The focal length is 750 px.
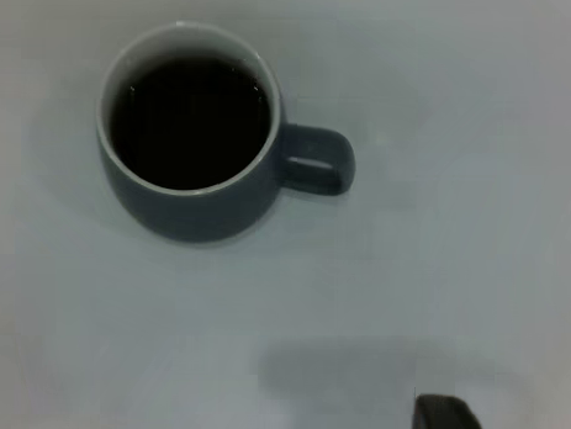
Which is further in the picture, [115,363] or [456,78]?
[456,78]

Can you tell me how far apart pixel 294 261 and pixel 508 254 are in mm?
117

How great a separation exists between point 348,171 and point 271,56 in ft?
0.34

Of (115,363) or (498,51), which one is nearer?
(115,363)

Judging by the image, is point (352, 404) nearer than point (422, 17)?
Yes

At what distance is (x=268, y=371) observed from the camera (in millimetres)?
390

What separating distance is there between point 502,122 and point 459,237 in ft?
0.24

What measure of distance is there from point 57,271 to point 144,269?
4.6cm

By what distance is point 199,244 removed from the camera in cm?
40.3

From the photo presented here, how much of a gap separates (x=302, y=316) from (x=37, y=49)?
211mm

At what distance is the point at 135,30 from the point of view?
1.413 feet

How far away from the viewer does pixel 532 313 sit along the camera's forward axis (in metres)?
0.41

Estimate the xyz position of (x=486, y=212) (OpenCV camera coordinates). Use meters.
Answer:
(0.110, -0.001, 0.420)

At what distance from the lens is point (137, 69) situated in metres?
0.36

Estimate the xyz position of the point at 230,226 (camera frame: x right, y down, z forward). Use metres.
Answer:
(-0.028, 0.006, 0.378)

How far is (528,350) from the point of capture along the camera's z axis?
0.40m

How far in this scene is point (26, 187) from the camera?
0.40 meters

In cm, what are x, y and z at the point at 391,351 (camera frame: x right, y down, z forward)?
(5.6, 7.3, 39.8)

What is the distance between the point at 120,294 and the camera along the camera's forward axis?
39.3cm

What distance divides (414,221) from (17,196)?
216 mm

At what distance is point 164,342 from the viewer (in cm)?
38.9
